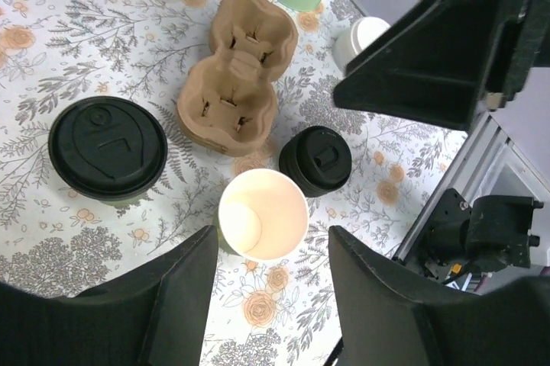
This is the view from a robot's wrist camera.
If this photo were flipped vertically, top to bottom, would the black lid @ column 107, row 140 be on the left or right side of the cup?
Left
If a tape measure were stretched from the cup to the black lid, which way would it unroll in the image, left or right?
Left
